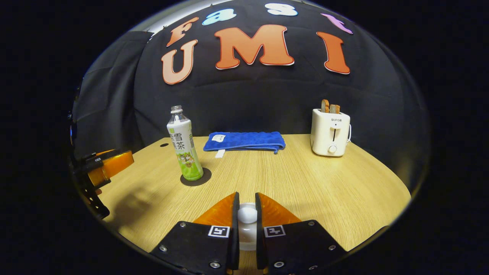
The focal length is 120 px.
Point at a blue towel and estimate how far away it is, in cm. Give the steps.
Position in the image: (262, 140)
Edges: (206, 142), (284, 142)
Size in the image = 284 - 206 = 78 px
Physical size ≈ 36.3 cm
Distance from the camera = focal length * physical size / size in the image = 120 * 36.3 / 78 = 55.8 cm
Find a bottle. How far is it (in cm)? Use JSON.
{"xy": [178, 126], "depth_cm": 24.1}
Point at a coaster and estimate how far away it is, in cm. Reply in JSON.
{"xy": [196, 182], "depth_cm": 30.1}
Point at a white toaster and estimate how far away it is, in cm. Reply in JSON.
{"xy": [331, 126], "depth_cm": 33.4}
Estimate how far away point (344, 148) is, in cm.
34.1
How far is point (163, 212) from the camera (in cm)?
18.1
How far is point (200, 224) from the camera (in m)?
0.07
